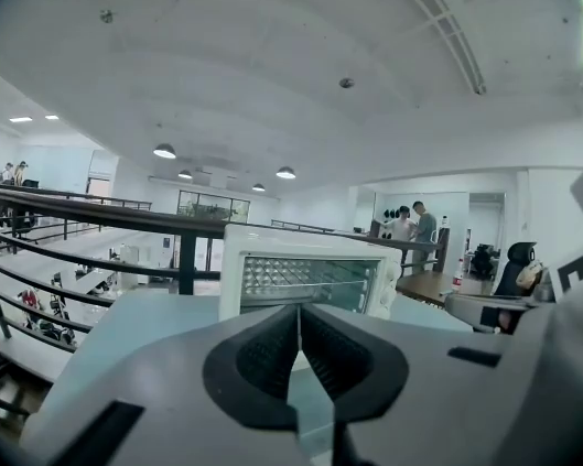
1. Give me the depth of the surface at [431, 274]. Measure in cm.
About 129.4 centimeters from the camera.
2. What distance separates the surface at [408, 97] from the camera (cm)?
Looks like 207.8 centimeters.
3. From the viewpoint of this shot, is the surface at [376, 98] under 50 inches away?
no
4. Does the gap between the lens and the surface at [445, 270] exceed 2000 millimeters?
yes
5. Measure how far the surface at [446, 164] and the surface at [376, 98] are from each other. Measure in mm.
It comes to 1753 millimeters.
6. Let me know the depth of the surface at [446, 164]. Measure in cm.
It's 187.9 centimeters away.
